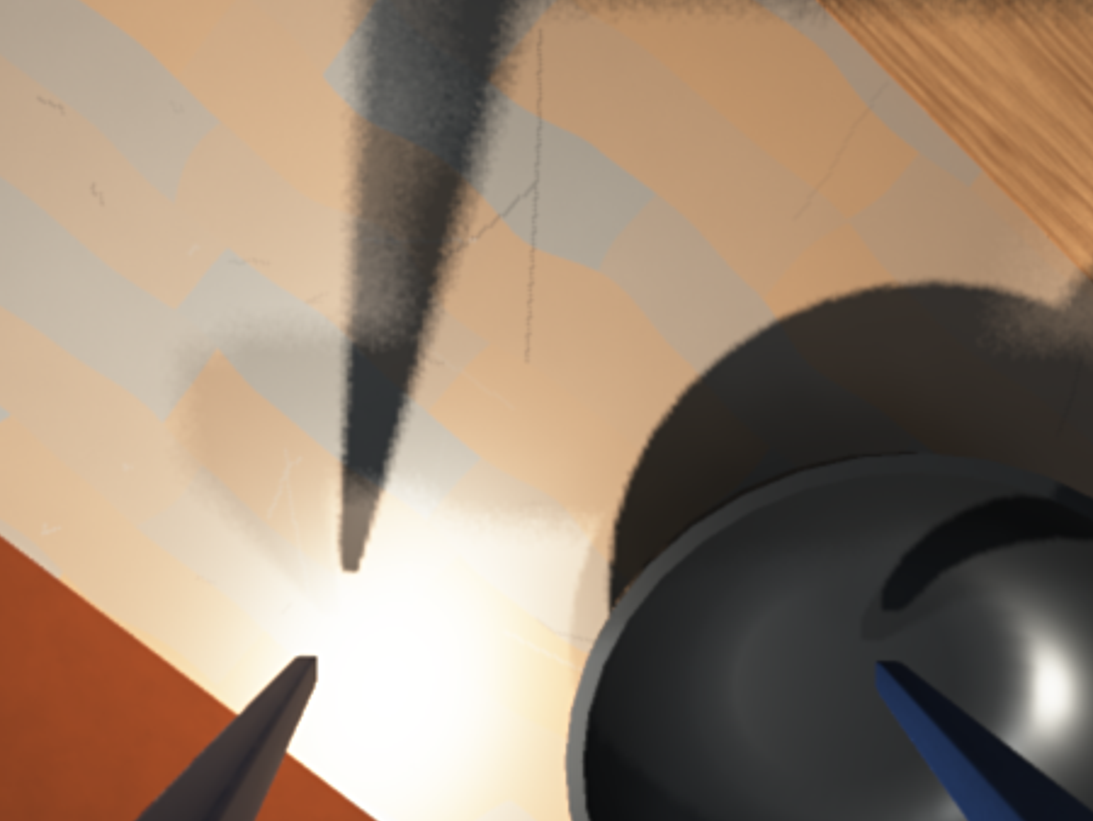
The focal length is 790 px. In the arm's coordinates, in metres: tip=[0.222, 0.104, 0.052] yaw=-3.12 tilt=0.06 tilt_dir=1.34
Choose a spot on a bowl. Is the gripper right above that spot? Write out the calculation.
Bowl: pixel (797, 737)
Spot straight below the gripper: (590, 622)
Gap right in the picture ≈ 0.042 m
Gap up in the picture ≈ -0.021 m
Picture right, in the arm's axes = (cos(yaw), sin(yaw)) = (cos(-3.12), sin(-3.12)) = (-1.000, -0.022)
Picture up, in the arm's axes = (-sin(yaw), cos(yaw)) = (0.022, -1.000)
Move = gap right * picture right + gap up * picture up = 0.042 * (-1.000, -0.022) + (-0.021) * (0.022, -1.000) = (-0.042, 0.020) m
New position = tip + move = (0.222, 0.104) + (-0.042, 0.020) = (0.180, 0.124) m
Distance to move = sqrt((-0.042)^2 + 0.020^2) = 0.047 m
Lined up (within 0.02 m)? 0.047 >= 0.02, so no
